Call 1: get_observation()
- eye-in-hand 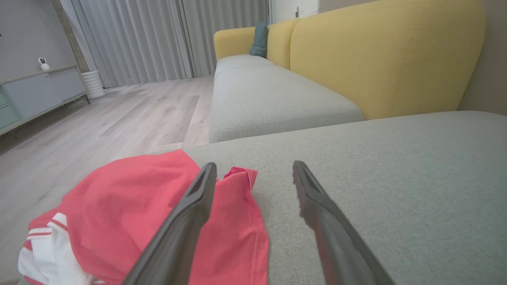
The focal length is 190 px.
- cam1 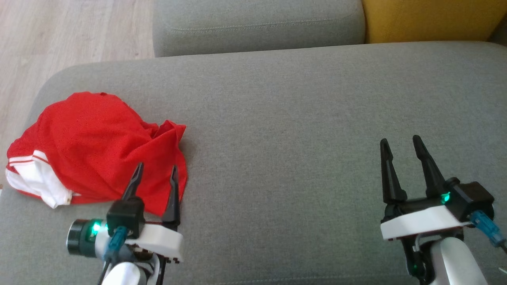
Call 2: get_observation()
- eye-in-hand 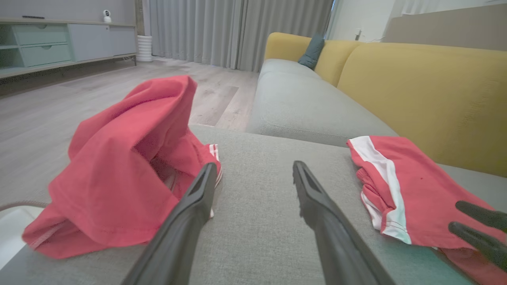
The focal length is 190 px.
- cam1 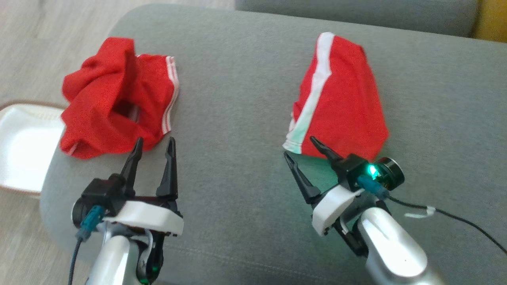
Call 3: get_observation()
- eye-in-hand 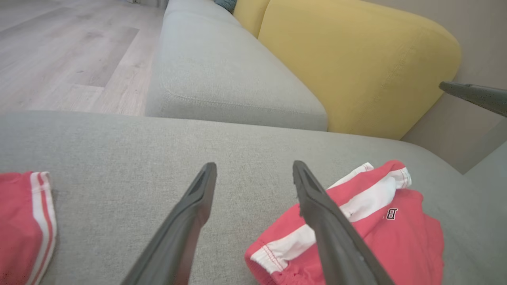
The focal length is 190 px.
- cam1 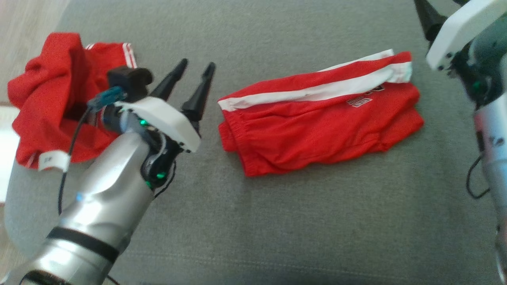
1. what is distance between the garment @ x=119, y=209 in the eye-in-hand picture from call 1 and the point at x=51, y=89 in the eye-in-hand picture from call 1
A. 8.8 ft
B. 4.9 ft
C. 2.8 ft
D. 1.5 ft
A.
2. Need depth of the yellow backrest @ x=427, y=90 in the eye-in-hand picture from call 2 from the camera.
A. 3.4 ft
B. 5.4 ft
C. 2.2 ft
C.
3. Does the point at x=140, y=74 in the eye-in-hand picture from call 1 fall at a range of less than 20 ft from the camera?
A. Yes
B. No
A.
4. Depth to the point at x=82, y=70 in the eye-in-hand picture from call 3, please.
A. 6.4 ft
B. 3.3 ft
B.
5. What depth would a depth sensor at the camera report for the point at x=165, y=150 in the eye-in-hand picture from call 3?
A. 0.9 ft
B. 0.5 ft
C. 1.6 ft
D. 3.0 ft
A.
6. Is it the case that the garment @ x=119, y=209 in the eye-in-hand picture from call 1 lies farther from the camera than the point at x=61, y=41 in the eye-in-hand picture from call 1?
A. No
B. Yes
A.
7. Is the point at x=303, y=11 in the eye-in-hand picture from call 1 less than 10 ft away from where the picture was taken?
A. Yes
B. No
A.
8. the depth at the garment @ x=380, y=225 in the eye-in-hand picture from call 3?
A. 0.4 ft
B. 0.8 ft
B.
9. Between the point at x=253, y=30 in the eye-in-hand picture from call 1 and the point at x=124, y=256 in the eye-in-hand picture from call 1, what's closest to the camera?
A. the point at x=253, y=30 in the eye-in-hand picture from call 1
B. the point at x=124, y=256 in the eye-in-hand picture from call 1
B.
